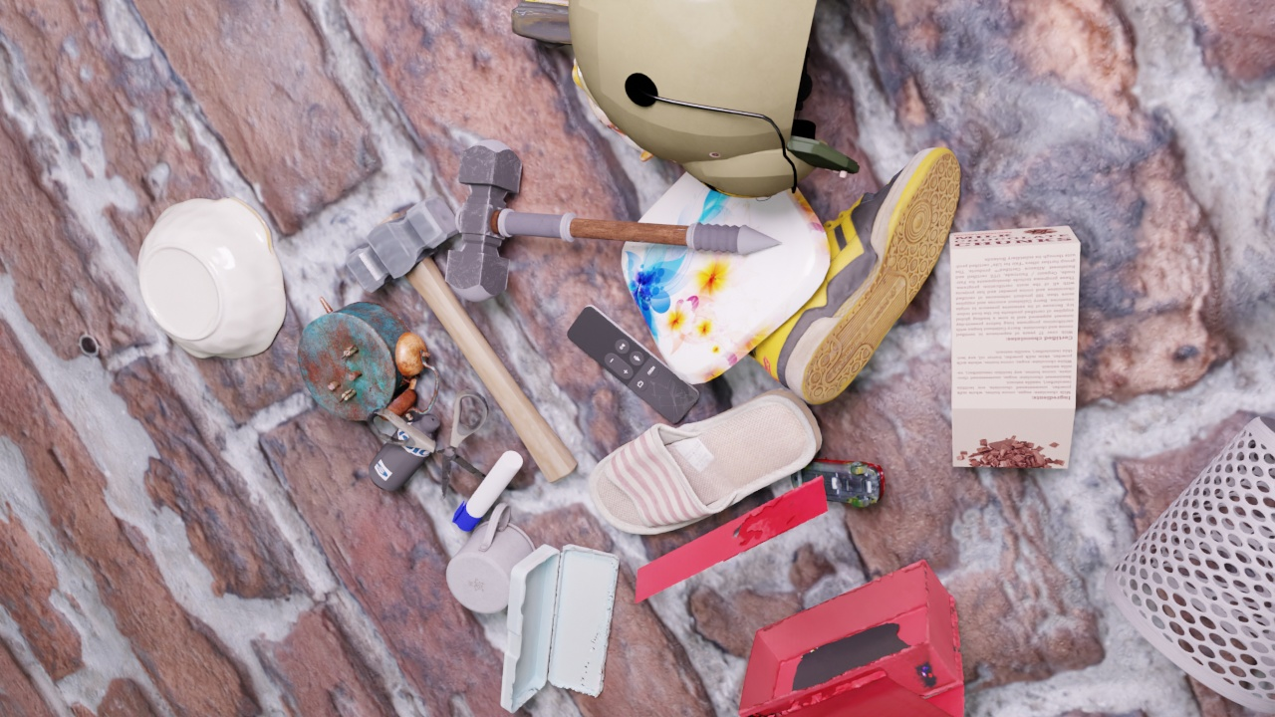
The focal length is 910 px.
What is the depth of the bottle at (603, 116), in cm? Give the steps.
Edges: (571, 69), (645, 161)
True size parallel to the image plane ≈ 10.5 cm
Size in the image = √((645 - 571)² + (161 - 69)²) = 118 px
Distance from the camera = focal length · true size / size in the image = 910 · 10.5 / 118 = 81.0 cm
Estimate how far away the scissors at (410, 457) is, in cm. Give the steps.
Edges: (368, 467), (486, 421)
True size parallel to the image plane ≈ 13.5 cm
Size in the image = √((486 - 368)² + (467 - 421)²) = 127 px
Distance from the camera = focal length · true size / size in the image = 910 · 13.5 / 127 = 96.7 cm
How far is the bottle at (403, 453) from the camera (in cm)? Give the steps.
Edges: (437, 417), (375, 485)
True size parallel to the image plane ≈ 10.3 cm
Size in the image = √((437 - 375)² + (485 - 417)²) = 92 px
Distance from the camera = focal length · true size / size in the image = 910 · 10.3 / 92 = 101.9 cm
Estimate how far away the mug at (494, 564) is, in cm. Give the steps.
Edges: (520, 528), (461, 604)
True size parallel to the image plane ≈ 10.7 cm
Size in the image = √((520 - 461)² + (604 - 528)²) = 96 px
Distance from the camera = focal length · true size / size in the image = 910 · 10.7 / 96 = 101.4 cm
